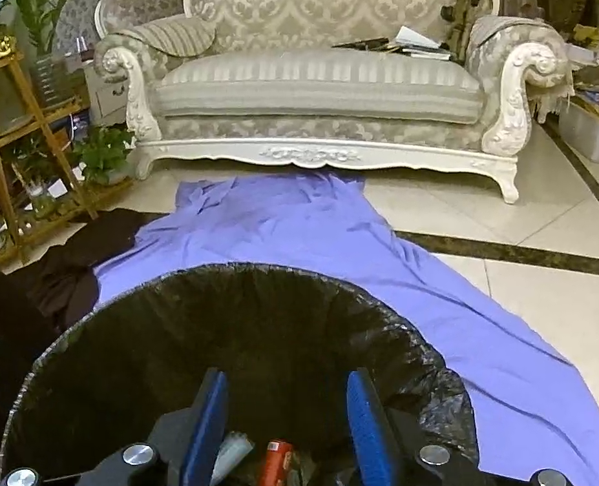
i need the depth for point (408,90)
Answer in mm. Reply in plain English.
Point (408,90) lies at roughly 1229 mm from the camera.
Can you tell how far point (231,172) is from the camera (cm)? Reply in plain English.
The distance from the camera to point (231,172) is 164.0 cm.
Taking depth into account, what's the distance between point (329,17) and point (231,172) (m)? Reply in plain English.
The real-world distance between point (329,17) and point (231,172) is approximately 0.897 m.
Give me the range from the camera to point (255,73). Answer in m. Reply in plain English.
Point (255,73) has a depth from the camera of 1.351 m.
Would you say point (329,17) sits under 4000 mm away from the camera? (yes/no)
Yes
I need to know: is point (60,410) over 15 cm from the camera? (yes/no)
Yes
